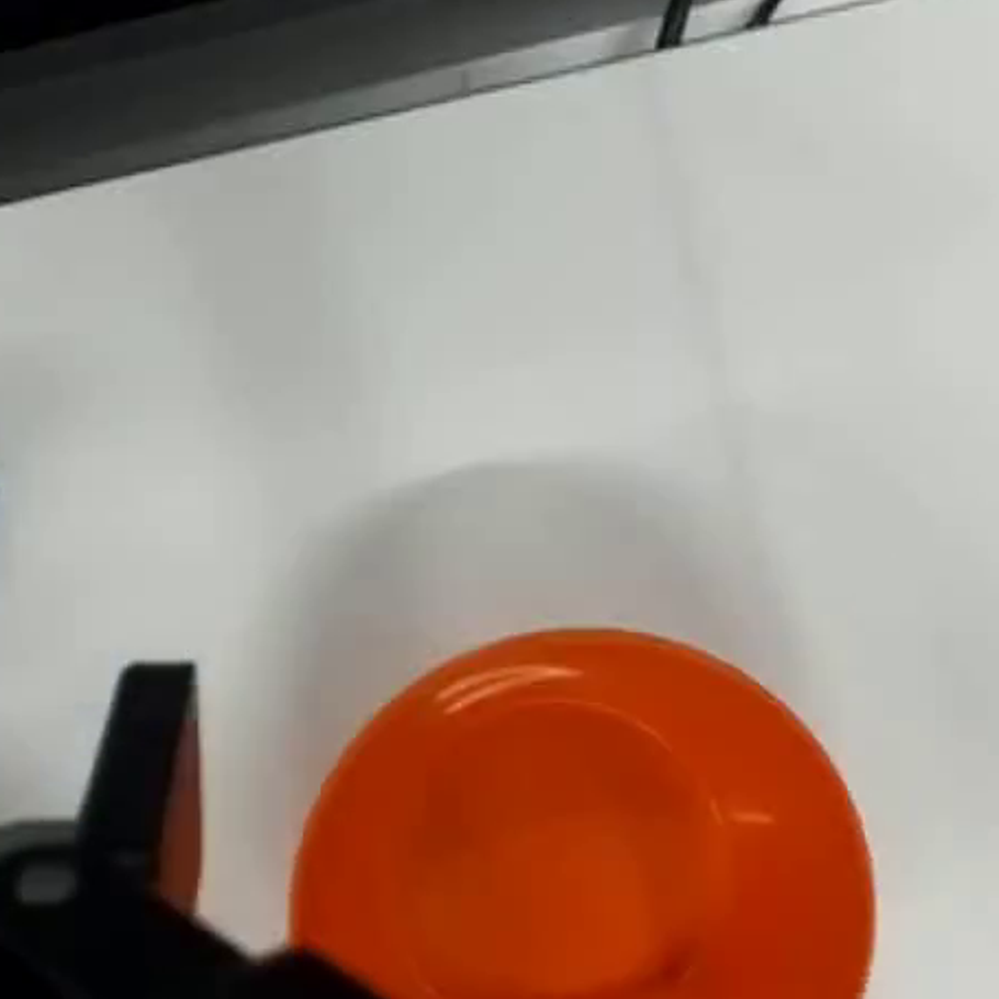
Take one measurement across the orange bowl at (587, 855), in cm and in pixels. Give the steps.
Physical size ≈ 17.5 cm
Opposite edges: (288, 886), (863, 834)
Apparent size = √((863 − 288)² + (886 − 834)²) = 577 px
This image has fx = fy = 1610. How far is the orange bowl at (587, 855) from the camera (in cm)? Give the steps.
Distance = focal length × physical size / apparent size = 1610 × 17.5 / 577 = 48.8 cm
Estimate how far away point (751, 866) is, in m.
0.529
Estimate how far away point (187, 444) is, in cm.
53.4
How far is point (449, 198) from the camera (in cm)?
53.2
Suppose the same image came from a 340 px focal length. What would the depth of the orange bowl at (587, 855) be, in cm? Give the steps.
Distance = focal length × physical size / apparent size = 340 × 17.5 / 577 = 10.3 cm
